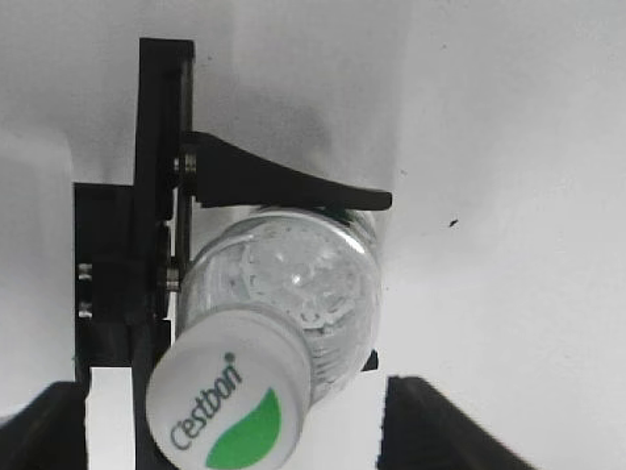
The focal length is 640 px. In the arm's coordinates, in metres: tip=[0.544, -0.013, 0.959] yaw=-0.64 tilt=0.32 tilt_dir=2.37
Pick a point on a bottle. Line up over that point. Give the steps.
Bottle: pixel (308, 296)
Where the gripper would land: (236, 427)
Error right in the picture: about 0.002 m
Error up in the picture: about 0.001 m
Picture right, in the arm's axes = (cos(yaw), sin(yaw)) = (cos(-0.64), sin(-0.64)) = (0.802, -0.597)
Picture up, in the arm's axes = (-sin(yaw), cos(yaw)) = (0.597, 0.802)
Move = error right * picture right + error up * picture up = 0.002 * (0.802, -0.597) + 0.001 * (0.597, 0.802) = (0.002, 0.000) m
New position = tip + move = (0.544, -0.013) + (0.002, 0.000) = (0.546, -0.013) m
Distance to move = sqrt(0.002^2 + 0.000^2) = 0.002 m
Already lined up (within 0.02 m)? 0.002 < 0.02, so yes
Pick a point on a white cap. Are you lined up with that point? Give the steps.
White cap: pixel (232, 385)
Where the gripper would land: (236, 427)
Error right in the picture: about -0.001 m
Error up in the picture: about 0.008 m
Picture right, in the arm's axes = (cos(yaw), sin(yaw)) = (cos(-0.64), sin(-0.64)) = (0.802, -0.597)
Picture up, in the arm's axes = (-sin(yaw), cos(yaw)) = (0.597, 0.802)
Move = error right * picture right + error up * picture up = -0.001 * (0.802, -0.597) + 0.008 * (0.597, 0.802) = (0.004, 0.007) m
New position = tip + move = (0.544, -0.013) + (0.004, 0.007) = (0.548, -0.006) m
Distance to move = sqrt(0.004^2 + 0.007^2) = 0.008 m
Lined up (within 0.02 m)? 0.008 < 0.02, so yes
